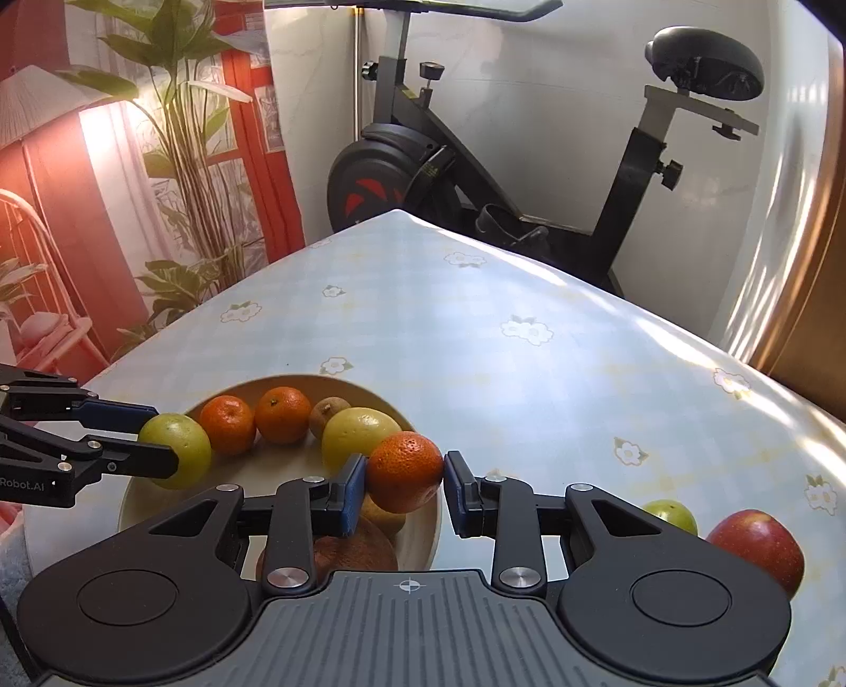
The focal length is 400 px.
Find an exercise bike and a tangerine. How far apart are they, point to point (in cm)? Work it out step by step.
Exercise bike: at (406, 160), depth ≈ 83.1 cm
Tangerine: at (283, 411), depth ≈ 23.5 cm
Offset in the image plane ≈ 52.4 cm
Depth offset = 83.1 - 23.5 = 59.6 cm
Straight-line distance = √(offset in the image plane² + depth offset²) = √(52.4² + 59.6²) = 79.4 cm
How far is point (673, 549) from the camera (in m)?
0.056
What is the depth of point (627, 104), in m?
0.653
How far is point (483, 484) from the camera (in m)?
0.103
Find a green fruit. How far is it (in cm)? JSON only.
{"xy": [174, 430], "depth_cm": 19.6}
